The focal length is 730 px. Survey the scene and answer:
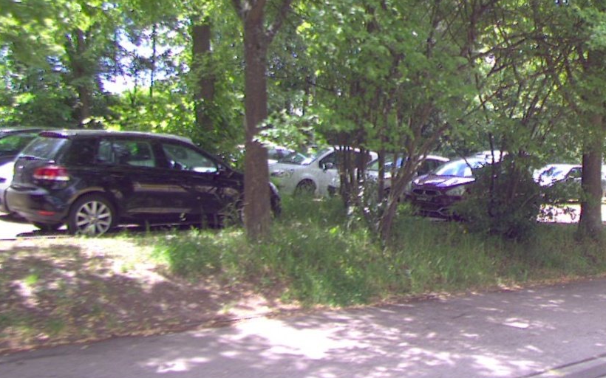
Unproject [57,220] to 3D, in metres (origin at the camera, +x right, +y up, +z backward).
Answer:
(-3.27, -0.41, -10.48)

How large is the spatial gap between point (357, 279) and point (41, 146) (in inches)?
203

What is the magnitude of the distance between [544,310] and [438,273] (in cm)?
179

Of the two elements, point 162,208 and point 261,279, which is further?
point 162,208

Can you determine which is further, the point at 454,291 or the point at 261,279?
the point at 454,291

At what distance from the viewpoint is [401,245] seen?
10.2 m

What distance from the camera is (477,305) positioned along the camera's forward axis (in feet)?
27.3

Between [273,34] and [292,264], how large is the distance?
116 inches

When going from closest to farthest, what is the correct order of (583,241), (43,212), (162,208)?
(43,212) < (162,208) < (583,241)

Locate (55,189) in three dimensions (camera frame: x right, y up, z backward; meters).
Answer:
(-3.17, 0.00, -10.09)

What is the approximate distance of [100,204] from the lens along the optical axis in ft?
34.2

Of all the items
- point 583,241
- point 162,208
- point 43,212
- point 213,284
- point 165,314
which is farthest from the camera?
point 583,241

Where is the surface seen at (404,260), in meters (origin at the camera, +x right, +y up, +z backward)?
(1.37, -0.91, -9.70)

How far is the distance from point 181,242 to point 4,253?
1.94 metres

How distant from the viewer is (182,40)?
18.6 metres

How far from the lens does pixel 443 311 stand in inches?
312

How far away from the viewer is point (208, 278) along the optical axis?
324 inches

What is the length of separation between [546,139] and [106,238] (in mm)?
6400

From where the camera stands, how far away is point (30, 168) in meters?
10.4

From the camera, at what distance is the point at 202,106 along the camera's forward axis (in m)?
18.1

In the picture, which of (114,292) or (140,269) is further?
(140,269)

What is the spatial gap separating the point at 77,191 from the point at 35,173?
0.62 m

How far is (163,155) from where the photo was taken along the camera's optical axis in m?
11.1
